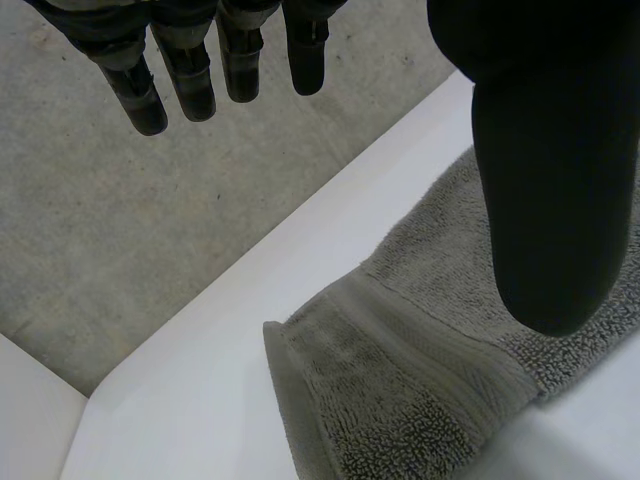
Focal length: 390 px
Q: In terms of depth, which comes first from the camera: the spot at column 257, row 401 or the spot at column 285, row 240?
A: The spot at column 257, row 401.
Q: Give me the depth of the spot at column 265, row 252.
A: ~60.1 cm.
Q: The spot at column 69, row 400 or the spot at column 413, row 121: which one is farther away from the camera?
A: The spot at column 413, row 121.
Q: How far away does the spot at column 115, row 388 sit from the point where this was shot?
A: ~54.4 cm.
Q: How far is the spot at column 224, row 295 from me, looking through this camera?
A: ~56.1 cm.
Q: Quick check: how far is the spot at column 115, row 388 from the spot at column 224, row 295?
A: ~19.7 cm.
